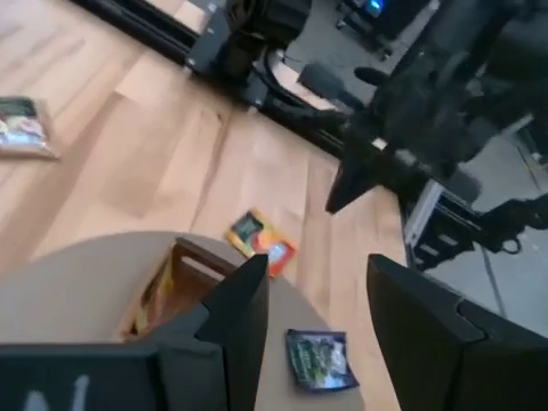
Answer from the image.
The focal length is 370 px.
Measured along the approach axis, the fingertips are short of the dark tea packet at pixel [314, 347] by 8 in.
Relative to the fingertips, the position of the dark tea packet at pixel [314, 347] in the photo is lower.
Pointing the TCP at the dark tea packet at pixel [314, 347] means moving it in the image down.
